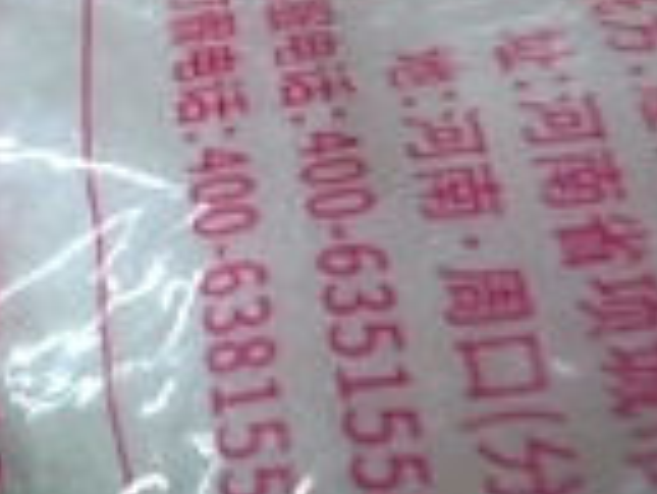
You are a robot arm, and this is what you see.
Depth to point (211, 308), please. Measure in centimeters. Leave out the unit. 7.4
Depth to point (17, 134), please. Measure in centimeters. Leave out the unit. 8.0
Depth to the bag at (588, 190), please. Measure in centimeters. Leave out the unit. 7.6
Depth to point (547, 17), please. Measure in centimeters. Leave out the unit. 8.1
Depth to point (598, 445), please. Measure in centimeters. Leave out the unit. 6.9
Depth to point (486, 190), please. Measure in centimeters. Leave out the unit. 7.6
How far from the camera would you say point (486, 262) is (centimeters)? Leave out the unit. 7.5
